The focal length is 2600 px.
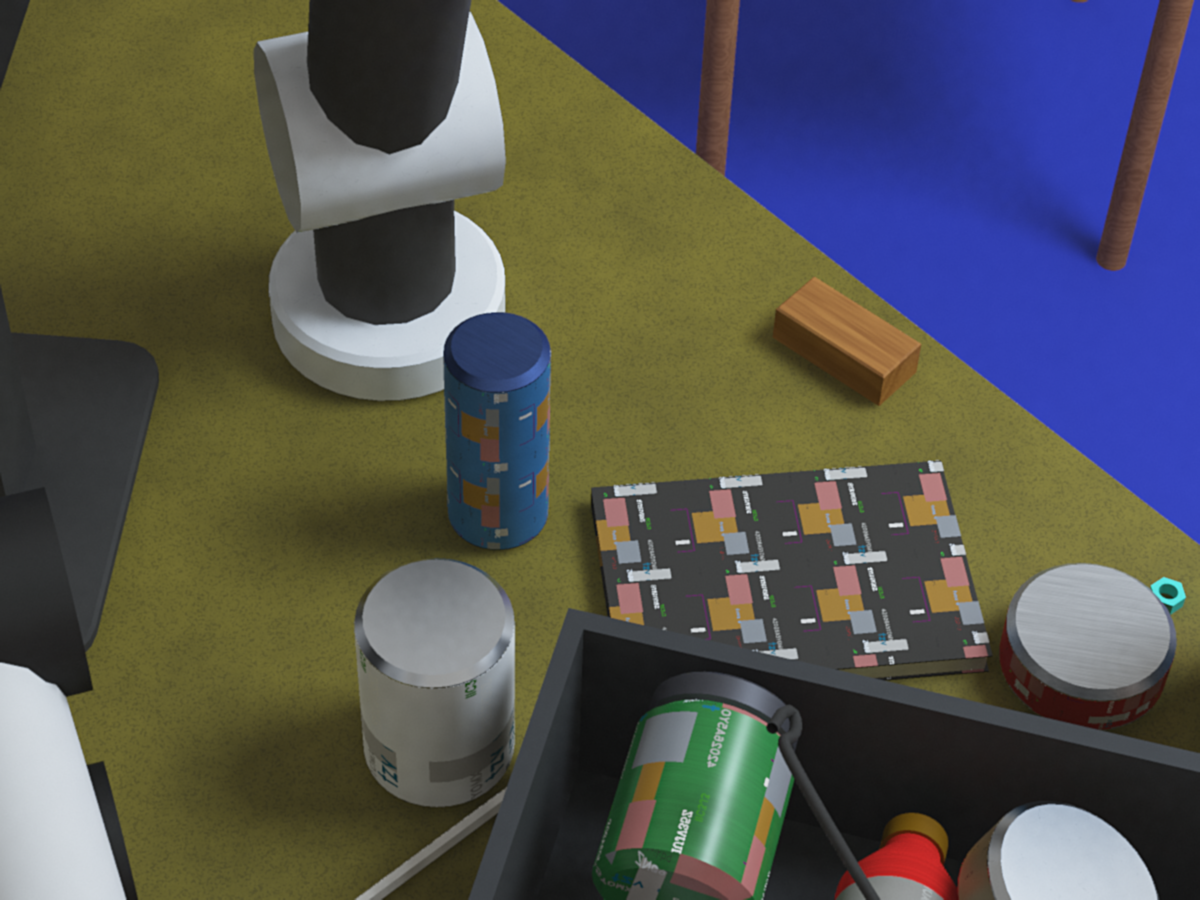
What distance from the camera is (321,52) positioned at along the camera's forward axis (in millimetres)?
1252

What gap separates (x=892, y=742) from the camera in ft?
3.906

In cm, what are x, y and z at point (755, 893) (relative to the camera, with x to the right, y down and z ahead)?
(6.6, 18.7, 109.9)

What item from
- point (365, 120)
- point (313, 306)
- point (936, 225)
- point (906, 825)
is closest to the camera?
point (906, 825)

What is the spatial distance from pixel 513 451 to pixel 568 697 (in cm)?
16.3

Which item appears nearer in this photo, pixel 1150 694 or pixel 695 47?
pixel 1150 694

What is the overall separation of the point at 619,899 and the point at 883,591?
286 mm

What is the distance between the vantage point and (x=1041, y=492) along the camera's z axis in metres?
1.401

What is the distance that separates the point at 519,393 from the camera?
50.01 inches

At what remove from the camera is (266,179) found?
5.053 feet

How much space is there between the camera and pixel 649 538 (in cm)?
135.6

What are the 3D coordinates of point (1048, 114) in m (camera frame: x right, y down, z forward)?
(0.440, -0.329, 2.552)

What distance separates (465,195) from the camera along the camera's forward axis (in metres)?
1.365

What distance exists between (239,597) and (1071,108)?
1.439 meters

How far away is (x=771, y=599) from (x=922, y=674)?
85 mm

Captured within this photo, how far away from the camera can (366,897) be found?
1223 millimetres

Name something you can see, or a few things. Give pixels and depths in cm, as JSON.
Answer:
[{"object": "jar", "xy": [697, 795], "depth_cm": 110.1}, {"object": "book", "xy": [800, 567], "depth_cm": 134.7}]
